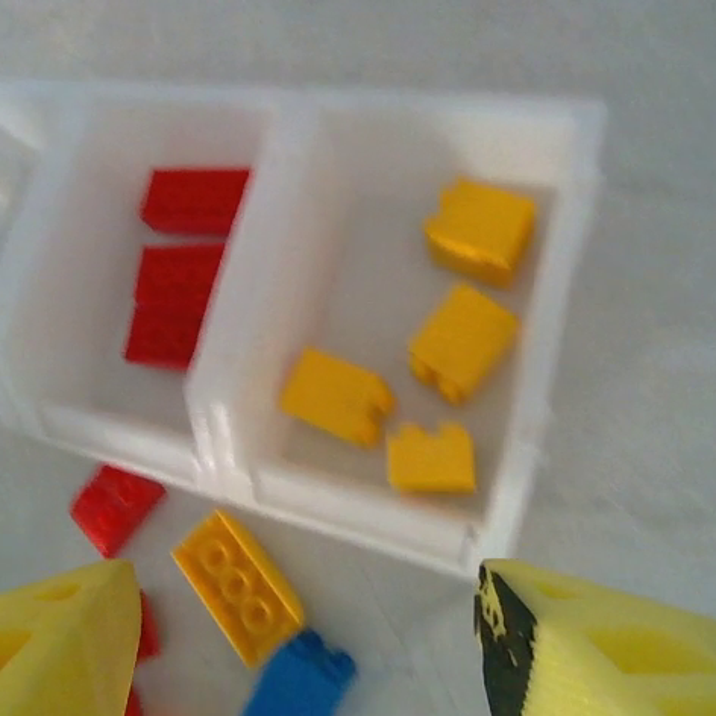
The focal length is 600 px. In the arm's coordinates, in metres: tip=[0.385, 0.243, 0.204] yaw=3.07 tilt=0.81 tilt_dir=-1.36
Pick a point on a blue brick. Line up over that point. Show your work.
Blue brick: pixel (299, 684)
Spot straight below the gripper: (423, 567)
Gap right in the image: about -0.050 m
Gap up in the image: about -0.045 m
Image right, in the arm's axes = (cos(yaw), sin(yaw)) = (cos(3.07), sin(3.07)) = (-0.997, 0.072)
Image up, in the arm's axes = (-sin(yaw), cos(yaw)) = (-0.072, -0.997)
Move = gap right * image right + gap up * image up = -0.050 * (-0.997, 0.072) + (-0.045) * (-0.072, -0.997) = (0.053, 0.041) m
Target = tip + move = (0.385, 0.243) + (0.053, 0.041) = (0.438, 0.284) m
Length of the move = sqrt(0.053^2 + 0.041^2) = 0.067 m
Lined up before the move (within 0.02 m)? 0.067 >= 0.02, so no
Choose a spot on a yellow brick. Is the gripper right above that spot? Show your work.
Yellow brick: pixel (238, 586)
Spot straight below the gripper: (423, 567)
Gap right in the image: about -0.082 m
Gap up in the image: about -0.008 m
Image right, in the arm's axes = (cos(yaw), sin(yaw)) = (cos(3.07), sin(3.07)) = (-0.997, 0.072)
Image up, in the arm's axes = (-sin(yaw), cos(yaw)) = (-0.072, -0.997)
Move = gap right * image right + gap up * image up = -0.082 * (-0.997, 0.072) + (-0.008) * (-0.072, -0.997) = (0.082, 0.002) m
Target = tip + move = (0.385, 0.243) + (0.082, 0.002) = (0.467, 0.245) m
Length of the move = sqrt(0.082^2 + 0.002^2) = 0.082 m
Lined up (within 0.02 m)? 0.082 >= 0.02, so no
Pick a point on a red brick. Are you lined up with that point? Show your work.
Red brick: pixel (114, 508)
Spot straight below the gripper: (423, 567)
Gap right in the image: about -0.149 m
Gap up in the image: about 0.028 m
Image right, in the arm's axes = (cos(yaw), sin(yaw)) = (cos(3.07), sin(3.07)) = (-0.997, 0.072)
Image up, in the arm's axes = (-sin(yaw), cos(yaw)) = (-0.072, -0.997)
Move = gap right * image right + gap up * image up = -0.149 * (-0.997, 0.072) + 0.028 * (-0.072, -0.997) = (0.147, -0.039) m
Target = tip + move = (0.385, 0.243) + (0.147, -0.039) = (0.532, 0.204) m
Length of the move = sqrt(0.147^2 + (-0.039)^2) = 0.152 m
Lined up (within 0.02 m)? 0.152 >= 0.02, so no
